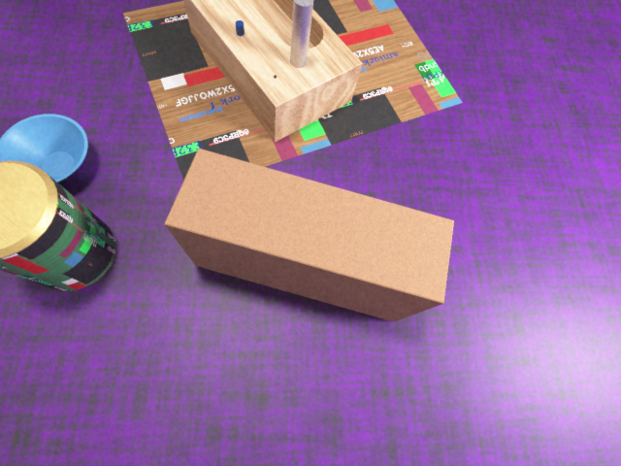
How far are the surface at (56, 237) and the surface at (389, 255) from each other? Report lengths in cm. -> Approx. 23.8cm
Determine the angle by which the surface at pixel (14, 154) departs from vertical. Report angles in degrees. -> Approx. 39°
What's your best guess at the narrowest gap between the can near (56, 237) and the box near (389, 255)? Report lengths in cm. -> Approx. 7.5cm
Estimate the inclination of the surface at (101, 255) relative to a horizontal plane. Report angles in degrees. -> Approx. 90°
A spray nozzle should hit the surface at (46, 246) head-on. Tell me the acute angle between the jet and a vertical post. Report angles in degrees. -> Approx. 90°
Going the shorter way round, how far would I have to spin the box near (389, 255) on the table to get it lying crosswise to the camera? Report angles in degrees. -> Approx. 15°
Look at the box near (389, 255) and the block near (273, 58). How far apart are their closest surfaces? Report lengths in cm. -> Approx. 9.6cm
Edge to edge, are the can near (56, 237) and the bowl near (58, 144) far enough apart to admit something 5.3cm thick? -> No
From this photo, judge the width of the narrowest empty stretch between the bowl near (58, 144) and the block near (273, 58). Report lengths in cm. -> Approx. 16.5cm
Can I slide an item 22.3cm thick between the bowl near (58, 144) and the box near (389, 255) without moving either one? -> No
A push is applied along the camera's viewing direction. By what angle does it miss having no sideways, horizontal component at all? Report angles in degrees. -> Approx. 21°
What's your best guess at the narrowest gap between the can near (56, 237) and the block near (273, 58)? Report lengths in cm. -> Approx. 19.3cm
